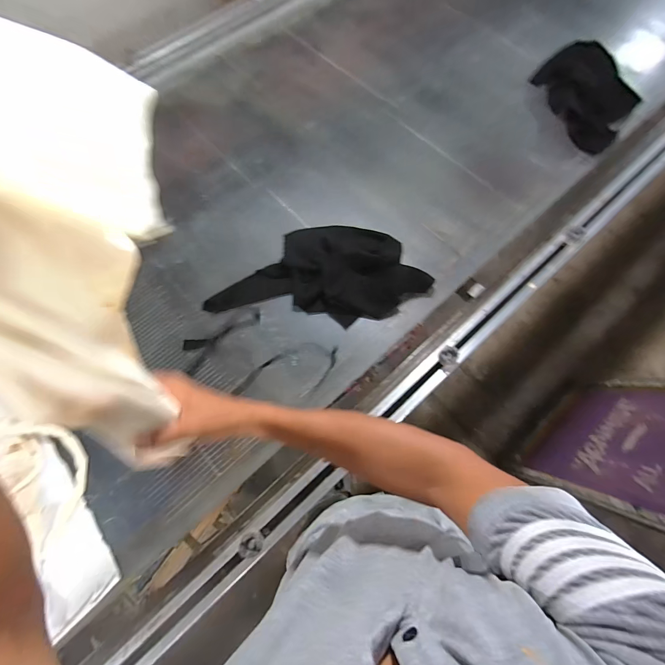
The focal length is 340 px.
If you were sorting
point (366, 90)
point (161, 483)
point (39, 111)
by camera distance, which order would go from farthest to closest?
point (366, 90)
point (161, 483)
point (39, 111)

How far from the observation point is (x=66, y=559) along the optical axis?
60.6cm

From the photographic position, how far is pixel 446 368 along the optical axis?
686 mm

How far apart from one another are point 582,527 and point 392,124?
39.84 inches

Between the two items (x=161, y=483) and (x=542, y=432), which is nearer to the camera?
(x=161, y=483)

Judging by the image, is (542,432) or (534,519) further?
(542,432)

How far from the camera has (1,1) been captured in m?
1.106

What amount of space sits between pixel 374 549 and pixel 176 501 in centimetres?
43.6

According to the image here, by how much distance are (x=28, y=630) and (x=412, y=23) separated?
160.2 cm

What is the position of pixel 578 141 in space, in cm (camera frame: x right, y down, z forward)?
(63.5, -49.2, 88.0)

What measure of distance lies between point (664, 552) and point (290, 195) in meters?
1.426

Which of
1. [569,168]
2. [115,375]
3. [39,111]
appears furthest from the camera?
[569,168]

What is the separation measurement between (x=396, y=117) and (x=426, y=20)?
0.455 metres

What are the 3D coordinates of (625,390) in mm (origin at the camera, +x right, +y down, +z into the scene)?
(998, 198, 1159)

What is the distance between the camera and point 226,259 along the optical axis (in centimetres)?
86.2

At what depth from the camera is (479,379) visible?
1474 mm

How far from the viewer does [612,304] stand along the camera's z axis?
1420 mm

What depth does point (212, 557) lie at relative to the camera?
1.999ft

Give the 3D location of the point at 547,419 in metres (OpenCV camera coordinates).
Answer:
(0.839, 0.338, 1.327)

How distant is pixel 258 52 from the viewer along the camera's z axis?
1067 mm

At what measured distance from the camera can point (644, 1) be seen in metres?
1.210

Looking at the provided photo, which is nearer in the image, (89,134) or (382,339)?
(89,134)

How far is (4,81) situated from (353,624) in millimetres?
442
